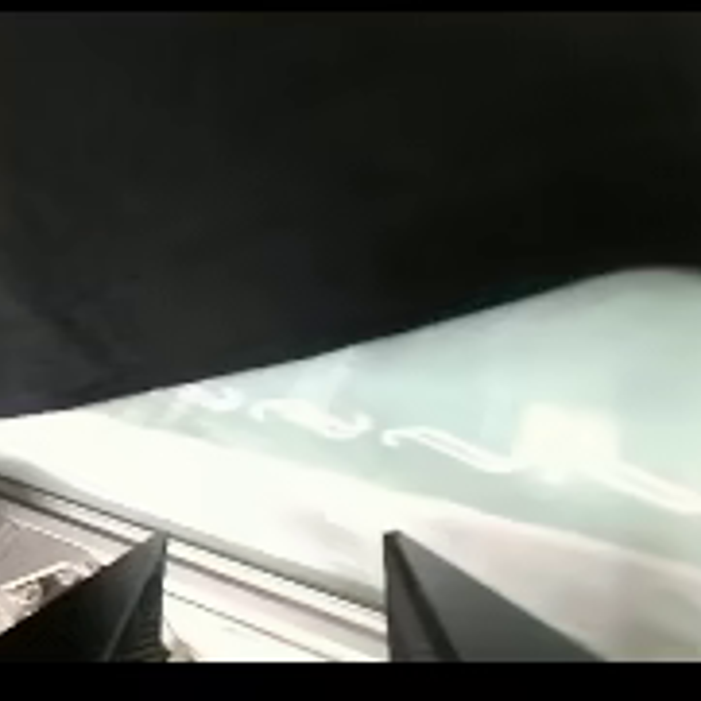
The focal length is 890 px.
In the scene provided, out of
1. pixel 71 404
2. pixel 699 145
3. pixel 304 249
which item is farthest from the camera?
pixel 71 404

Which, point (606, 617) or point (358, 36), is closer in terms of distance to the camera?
point (358, 36)

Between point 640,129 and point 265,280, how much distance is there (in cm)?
8.5

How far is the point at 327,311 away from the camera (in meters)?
0.182

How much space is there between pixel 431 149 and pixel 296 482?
12.7cm

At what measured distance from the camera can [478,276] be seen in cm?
15.5

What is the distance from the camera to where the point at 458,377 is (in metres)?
0.177

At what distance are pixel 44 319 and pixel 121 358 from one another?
0.027m

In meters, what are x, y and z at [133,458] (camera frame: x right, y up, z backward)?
(-0.072, -0.036, -0.290)

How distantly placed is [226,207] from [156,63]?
0.030 meters

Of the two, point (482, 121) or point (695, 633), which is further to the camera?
point (695, 633)

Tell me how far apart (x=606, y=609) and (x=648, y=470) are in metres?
0.059

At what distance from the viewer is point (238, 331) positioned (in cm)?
20.3

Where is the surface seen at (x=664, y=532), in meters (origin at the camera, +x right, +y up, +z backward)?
(0.062, -0.036, -0.182)

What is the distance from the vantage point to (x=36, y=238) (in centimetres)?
21.6

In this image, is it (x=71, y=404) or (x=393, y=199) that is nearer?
(x=393, y=199)

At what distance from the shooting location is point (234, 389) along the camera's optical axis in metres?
0.224

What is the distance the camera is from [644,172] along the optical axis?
0.126m

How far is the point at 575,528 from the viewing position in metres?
0.196

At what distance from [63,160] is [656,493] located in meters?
0.138

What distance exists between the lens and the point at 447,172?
14.2cm

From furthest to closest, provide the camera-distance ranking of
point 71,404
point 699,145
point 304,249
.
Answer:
point 71,404 > point 304,249 > point 699,145

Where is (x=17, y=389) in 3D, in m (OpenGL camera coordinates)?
(-0.114, -0.013, -0.296)
